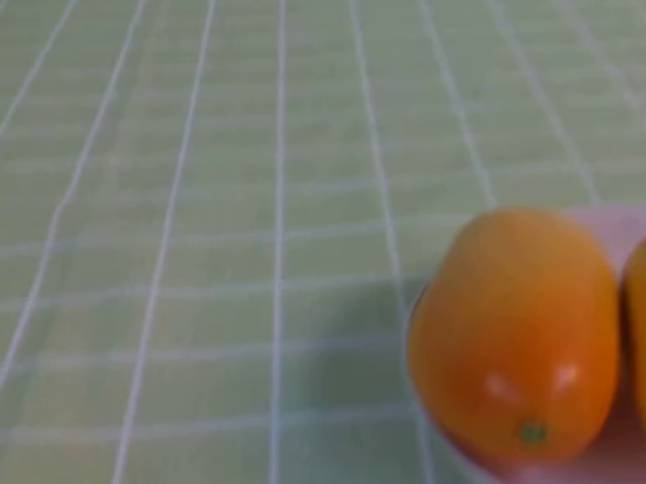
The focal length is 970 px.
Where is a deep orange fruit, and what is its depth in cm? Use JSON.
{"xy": [514, 331], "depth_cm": 27.4}
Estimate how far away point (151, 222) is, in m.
0.440
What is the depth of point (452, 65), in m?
0.578
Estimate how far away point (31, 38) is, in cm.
63.4
